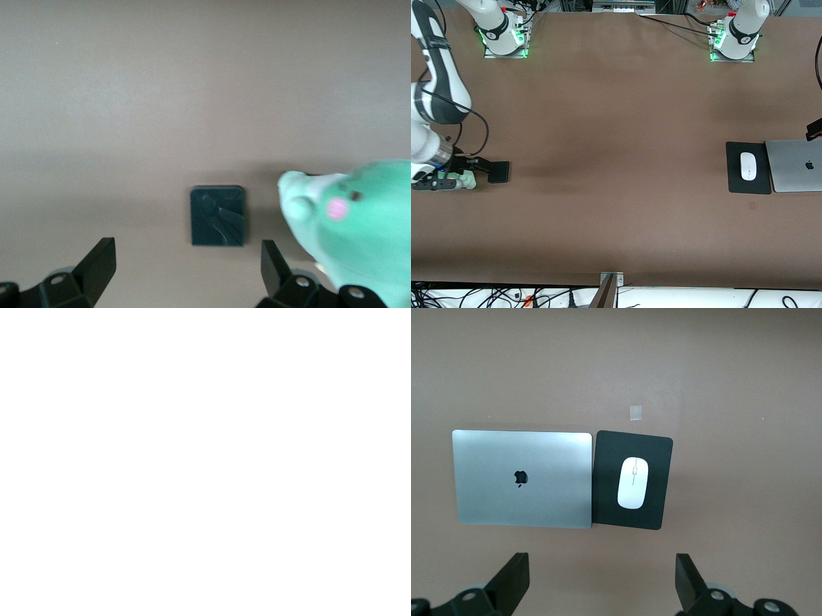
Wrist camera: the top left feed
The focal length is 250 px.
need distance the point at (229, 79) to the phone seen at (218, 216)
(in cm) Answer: 18.6 centimeters
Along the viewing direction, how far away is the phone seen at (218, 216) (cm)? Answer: 34.3 centimeters
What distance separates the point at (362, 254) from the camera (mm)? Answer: 170 millimeters
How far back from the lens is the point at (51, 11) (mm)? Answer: 343 millimeters
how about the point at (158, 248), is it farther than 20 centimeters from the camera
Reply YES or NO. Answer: YES
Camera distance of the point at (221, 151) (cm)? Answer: 34.3 centimeters
